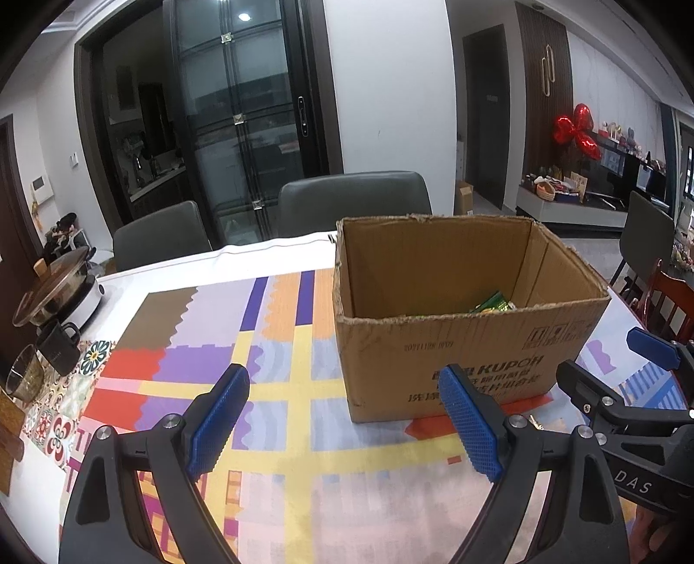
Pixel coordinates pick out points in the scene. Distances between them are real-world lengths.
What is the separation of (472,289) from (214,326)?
1.254 feet

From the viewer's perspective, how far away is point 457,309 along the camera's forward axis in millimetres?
334

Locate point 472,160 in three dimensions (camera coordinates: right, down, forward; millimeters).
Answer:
(1681, -1761, 2883)

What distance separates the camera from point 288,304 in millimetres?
414

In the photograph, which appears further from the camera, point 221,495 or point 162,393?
point 162,393

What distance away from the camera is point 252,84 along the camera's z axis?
97.5 cm

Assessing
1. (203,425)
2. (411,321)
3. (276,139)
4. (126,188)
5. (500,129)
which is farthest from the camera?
(500,129)

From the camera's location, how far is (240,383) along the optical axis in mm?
104

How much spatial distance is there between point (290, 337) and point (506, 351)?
27.1cm

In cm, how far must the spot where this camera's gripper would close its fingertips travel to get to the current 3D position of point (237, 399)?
5.5

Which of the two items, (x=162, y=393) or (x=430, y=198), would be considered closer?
(x=162, y=393)

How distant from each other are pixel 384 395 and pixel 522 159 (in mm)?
2676

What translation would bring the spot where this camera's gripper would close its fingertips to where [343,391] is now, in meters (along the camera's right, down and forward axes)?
(0.000, 0.073, 0.154)

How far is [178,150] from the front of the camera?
264.1 cm

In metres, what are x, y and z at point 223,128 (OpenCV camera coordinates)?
(-0.637, -0.881, 1.101)

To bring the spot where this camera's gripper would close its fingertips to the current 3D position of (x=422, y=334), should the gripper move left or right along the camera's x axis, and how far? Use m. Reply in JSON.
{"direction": "right", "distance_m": 0.048}

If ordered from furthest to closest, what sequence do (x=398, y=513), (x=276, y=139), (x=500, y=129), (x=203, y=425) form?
(x=500, y=129)
(x=276, y=139)
(x=398, y=513)
(x=203, y=425)

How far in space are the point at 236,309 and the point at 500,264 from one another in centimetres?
40.0

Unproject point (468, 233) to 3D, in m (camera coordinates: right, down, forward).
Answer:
(0.137, -0.068, 0.265)

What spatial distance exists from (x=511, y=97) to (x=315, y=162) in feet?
7.132

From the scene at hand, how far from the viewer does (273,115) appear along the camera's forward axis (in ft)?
3.608

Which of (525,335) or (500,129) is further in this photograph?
(500,129)

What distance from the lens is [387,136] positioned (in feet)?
3.637

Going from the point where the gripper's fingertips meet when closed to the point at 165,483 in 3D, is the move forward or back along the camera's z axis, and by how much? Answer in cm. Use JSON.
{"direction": "back", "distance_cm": 8.7}

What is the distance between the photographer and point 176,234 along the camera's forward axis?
66.4cm

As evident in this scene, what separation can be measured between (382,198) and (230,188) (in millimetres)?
1115

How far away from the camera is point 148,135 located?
80.18 inches
